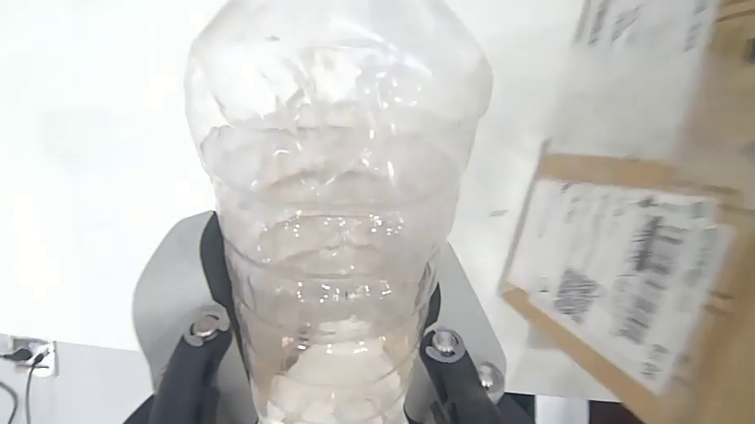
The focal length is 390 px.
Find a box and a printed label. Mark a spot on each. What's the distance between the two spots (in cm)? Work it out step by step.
Box: at (690, 240), depth ≈ 15.2 cm
Printed label: at (625, 267), depth ≈ 18.4 cm
Gap across the image ≈ 1.3 cm
Depth gap = 18.4 − 15.2 = 3.2 cm
Total distance = √(gap across the image² + depth gap²) = √(1.3² + 3.2²) = 3.5 cm
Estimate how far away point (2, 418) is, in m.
1.003
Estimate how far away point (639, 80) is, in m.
0.190
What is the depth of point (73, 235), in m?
0.265
